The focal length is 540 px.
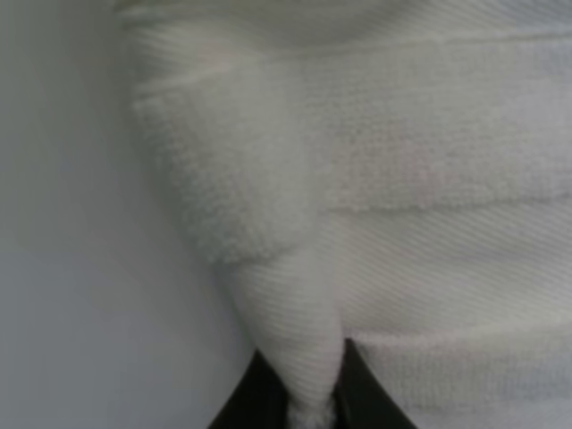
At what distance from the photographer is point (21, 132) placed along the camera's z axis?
0.102m

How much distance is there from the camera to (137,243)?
11.1 centimetres

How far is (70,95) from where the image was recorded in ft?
0.327

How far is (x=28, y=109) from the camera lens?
0.328 ft

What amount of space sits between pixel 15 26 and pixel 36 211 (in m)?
0.034

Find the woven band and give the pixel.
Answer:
(295, 349)

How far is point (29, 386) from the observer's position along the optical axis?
0.124m

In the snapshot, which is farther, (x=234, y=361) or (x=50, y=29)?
(x=234, y=361)

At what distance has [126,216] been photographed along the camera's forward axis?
0.358ft

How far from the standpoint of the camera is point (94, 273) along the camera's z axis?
0.371 feet

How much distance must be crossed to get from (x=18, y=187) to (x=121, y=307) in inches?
1.26

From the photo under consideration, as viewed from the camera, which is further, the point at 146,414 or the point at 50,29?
the point at 146,414

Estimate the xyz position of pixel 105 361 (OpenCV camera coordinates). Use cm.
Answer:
(-4.0, 3.2, 12.2)

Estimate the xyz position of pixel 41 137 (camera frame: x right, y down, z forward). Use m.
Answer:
(-0.046, -0.015, 0.102)

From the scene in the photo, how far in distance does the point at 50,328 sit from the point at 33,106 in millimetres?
48

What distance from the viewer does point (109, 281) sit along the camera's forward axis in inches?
4.48
